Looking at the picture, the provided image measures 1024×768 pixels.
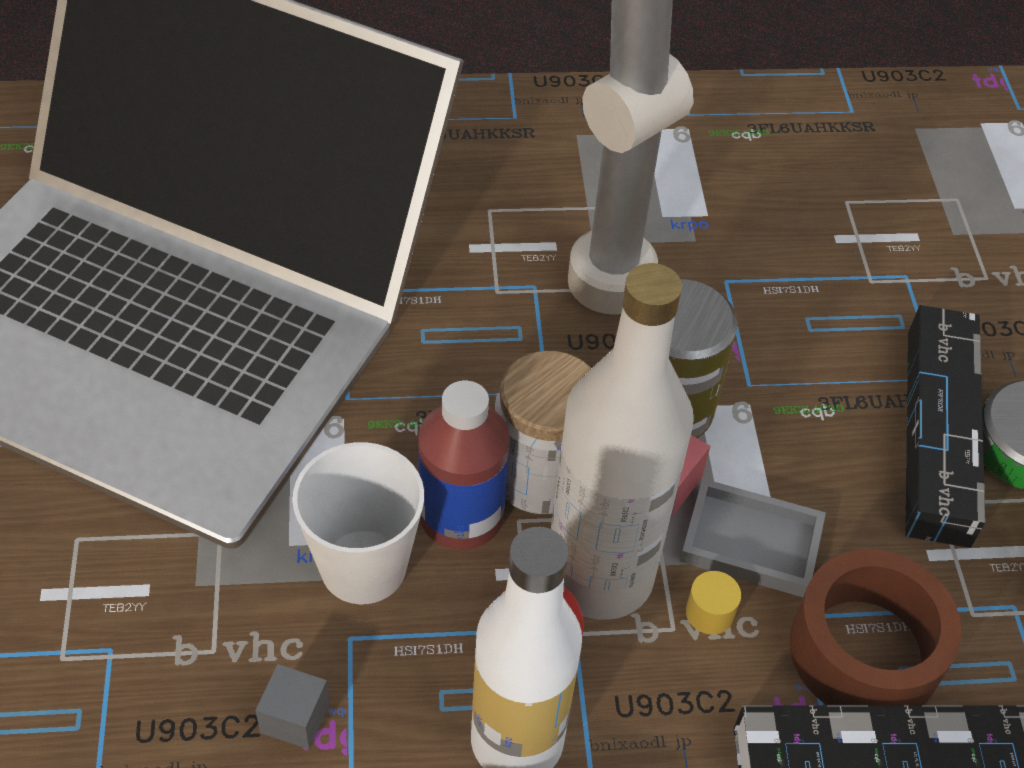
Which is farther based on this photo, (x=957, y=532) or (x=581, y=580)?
(x=957, y=532)

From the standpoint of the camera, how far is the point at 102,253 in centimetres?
114.5

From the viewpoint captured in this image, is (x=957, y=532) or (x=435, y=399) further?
(x=435, y=399)

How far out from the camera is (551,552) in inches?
29.20

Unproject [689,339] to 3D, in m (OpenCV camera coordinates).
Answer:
(0.122, -0.031, 0.992)

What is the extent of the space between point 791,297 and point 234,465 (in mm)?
466

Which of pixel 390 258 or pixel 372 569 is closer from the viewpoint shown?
pixel 372 569

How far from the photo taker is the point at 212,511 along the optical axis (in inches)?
39.52

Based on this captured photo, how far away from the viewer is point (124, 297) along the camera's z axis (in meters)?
1.119

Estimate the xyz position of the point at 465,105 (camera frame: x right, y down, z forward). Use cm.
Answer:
(-4.2, -25.0, 129.1)

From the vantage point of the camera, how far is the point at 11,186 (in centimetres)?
120.4

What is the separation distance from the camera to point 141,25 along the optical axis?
1122mm

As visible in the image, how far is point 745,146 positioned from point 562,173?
0.169 meters

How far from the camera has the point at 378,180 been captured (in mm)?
1088

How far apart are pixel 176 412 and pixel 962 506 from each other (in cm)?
56.7

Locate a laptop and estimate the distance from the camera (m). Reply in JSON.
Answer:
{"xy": [209, 244], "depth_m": 1.153}

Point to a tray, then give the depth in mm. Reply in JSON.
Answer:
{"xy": [753, 537], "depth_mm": 1022}

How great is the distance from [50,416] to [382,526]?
26.1 cm

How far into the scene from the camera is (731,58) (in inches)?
109.12
